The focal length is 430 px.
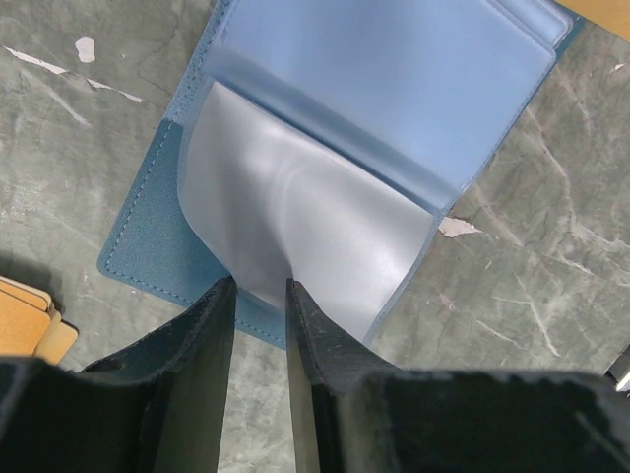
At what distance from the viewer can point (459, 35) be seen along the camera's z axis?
0.133 meters

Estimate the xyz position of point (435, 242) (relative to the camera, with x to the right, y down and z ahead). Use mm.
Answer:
(47, 3, 171)

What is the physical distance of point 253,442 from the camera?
199mm

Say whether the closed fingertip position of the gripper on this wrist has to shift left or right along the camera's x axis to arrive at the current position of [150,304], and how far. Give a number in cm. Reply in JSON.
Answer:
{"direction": "left", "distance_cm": 4.5}

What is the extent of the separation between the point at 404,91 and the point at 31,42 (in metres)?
0.115

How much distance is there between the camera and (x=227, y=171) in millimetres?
133

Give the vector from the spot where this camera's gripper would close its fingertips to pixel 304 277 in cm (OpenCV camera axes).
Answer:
(1.6, -0.4, -0.1)

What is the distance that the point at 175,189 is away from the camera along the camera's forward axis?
13.9 centimetres

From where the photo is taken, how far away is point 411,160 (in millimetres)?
145

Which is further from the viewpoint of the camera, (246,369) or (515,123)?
(246,369)

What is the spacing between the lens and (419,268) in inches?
6.89

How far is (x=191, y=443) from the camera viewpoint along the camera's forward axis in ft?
0.243

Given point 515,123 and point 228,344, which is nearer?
point 228,344

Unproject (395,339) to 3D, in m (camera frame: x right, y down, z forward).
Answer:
(0.034, 0.045, 0.187)

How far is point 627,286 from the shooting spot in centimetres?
19.6

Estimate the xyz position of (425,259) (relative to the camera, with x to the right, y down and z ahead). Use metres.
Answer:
(0.044, 0.009, 0.174)

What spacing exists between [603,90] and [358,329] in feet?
0.396

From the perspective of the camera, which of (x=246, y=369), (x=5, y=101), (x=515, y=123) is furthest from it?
(x=246, y=369)

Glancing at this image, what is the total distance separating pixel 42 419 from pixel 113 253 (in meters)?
0.125

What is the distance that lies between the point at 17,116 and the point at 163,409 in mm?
120

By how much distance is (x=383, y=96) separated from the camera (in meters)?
0.135

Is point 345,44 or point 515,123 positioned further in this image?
point 515,123

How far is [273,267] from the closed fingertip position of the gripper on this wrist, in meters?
0.010

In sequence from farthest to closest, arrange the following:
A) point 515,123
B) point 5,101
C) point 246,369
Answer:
point 246,369
point 515,123
point 5,101

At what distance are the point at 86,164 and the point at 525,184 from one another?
159 millimetres

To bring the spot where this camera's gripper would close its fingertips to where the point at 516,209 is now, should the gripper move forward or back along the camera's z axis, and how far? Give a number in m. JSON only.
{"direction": "forward", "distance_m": 0.023}

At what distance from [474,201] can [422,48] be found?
6.2 cm
